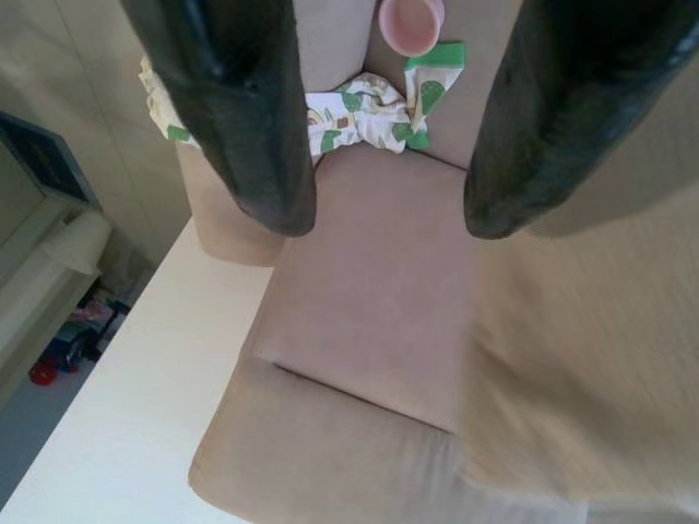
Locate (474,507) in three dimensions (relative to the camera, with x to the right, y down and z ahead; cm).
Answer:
(17.5, 33.9, 62.5)

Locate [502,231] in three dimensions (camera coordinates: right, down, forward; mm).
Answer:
(35, -9, 100)

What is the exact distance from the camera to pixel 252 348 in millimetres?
668

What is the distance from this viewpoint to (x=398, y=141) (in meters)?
0.686

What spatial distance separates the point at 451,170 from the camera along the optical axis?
2.375ft

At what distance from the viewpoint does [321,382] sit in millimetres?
666

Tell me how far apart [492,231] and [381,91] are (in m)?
0.574

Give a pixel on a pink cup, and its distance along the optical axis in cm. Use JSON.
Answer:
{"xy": [412, 20], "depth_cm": 53.1}

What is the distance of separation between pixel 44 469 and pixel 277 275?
74.1 cm

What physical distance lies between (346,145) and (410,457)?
486mm

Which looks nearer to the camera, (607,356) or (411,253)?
(607,356)

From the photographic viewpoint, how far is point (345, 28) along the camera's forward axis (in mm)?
501

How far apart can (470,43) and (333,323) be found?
42.8 cm

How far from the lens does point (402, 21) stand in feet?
1.762

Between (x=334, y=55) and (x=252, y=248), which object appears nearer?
(x=334, y=55)

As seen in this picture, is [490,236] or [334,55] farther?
[334,55]

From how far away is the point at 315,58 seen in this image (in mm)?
511

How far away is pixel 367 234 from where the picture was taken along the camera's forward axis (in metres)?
0.687
